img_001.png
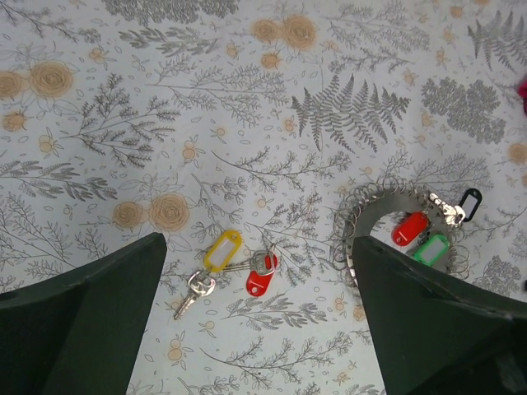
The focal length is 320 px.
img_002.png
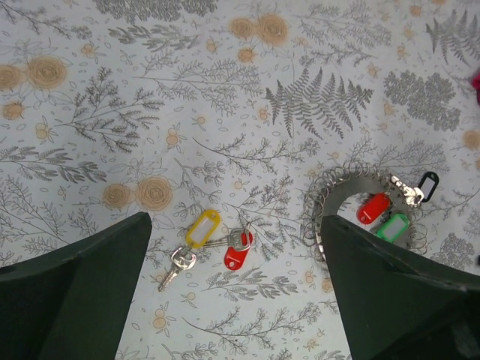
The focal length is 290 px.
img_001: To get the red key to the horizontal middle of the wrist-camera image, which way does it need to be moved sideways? Left
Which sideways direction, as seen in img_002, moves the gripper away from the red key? Left
